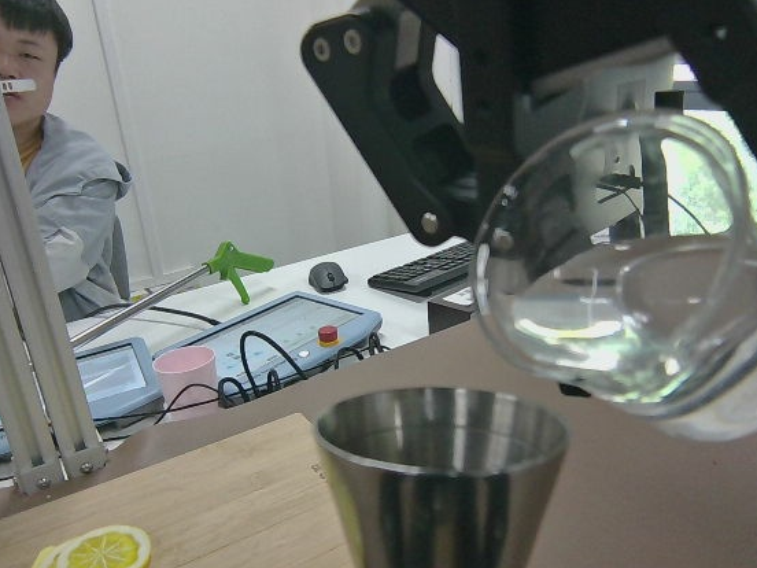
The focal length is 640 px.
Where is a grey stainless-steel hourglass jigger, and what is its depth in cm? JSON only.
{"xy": [442, 498], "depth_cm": 10.9}
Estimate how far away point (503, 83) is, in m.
0.150
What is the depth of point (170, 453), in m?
0.553
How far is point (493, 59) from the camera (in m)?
0.150
